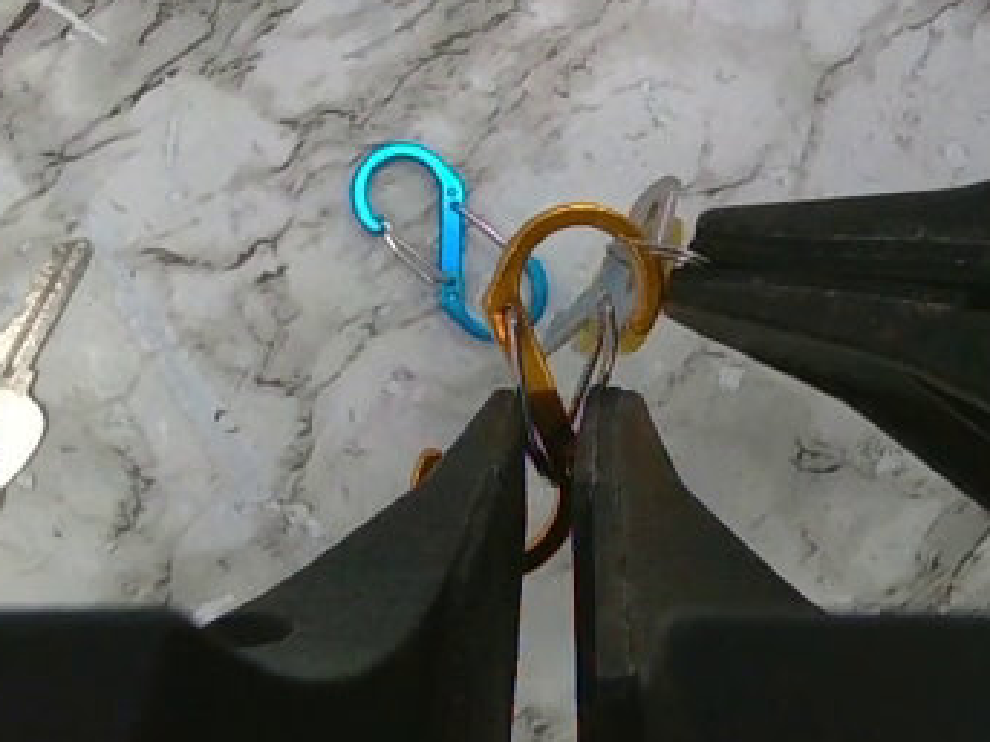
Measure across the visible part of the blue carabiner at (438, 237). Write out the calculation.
Physical span ≈ 1.8 cm
Edges: (410, 266), (467, 209)
Span in the image = √((467 - 410)² + (266 - 209)²) = 81 px
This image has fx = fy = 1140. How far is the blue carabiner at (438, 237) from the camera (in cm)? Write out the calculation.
Distance from the camera = focal length · physical span / span in the image = 1140 · 1.8 / 81 = 25.3 cm
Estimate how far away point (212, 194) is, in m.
0.24
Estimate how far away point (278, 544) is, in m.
0.24
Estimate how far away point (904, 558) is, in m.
0.27
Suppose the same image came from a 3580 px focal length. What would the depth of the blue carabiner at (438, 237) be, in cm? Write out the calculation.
Distance from the camera = focal length · physical span / span in the image = 3580 · 1.8 / 81 = 79.6 cm
